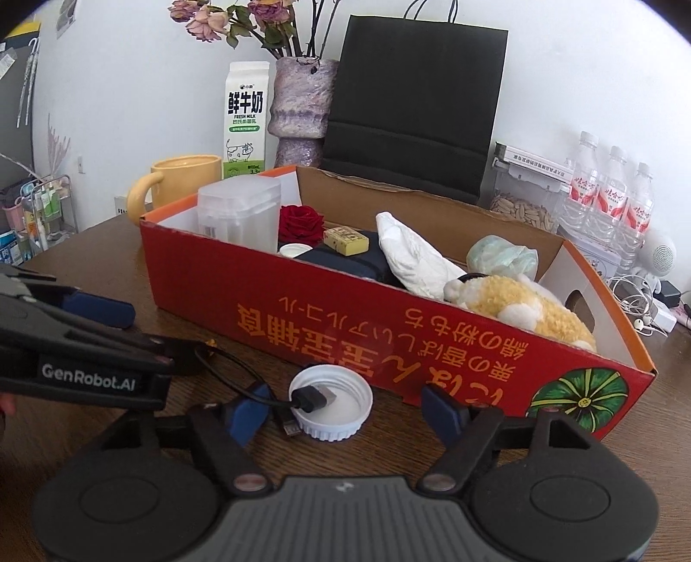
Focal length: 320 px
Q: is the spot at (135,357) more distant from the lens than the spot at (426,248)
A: No
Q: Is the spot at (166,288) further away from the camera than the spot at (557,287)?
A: No
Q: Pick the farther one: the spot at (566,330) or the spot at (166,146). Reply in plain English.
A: In terms of distance to the camera, between the spot at (566,330) and the spot at (166,146) the larger belongs to the spot at (166,146).
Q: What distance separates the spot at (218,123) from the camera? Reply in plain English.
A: The camera is separated from the spot at (218,123) by 65cm.
